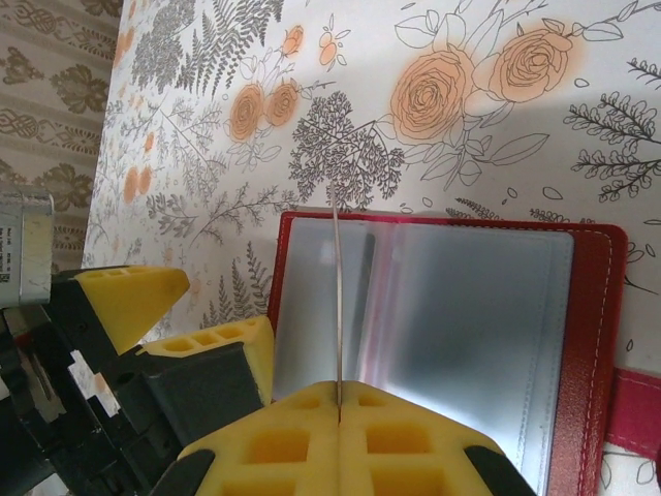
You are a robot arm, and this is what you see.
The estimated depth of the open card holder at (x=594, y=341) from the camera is 11.8 cm.
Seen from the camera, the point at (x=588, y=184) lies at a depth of 12.6 cm.
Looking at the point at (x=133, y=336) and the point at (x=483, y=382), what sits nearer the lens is the point at (x=483, y=382).
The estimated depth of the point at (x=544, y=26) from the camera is 14.0 cm.
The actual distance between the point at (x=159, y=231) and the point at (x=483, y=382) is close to 30.5 cm.
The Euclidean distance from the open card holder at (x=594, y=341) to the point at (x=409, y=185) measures 9.0 cm.
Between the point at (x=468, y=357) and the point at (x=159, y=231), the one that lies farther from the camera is the point at (x=159, y=231).
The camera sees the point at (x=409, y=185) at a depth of 17.3 cm.
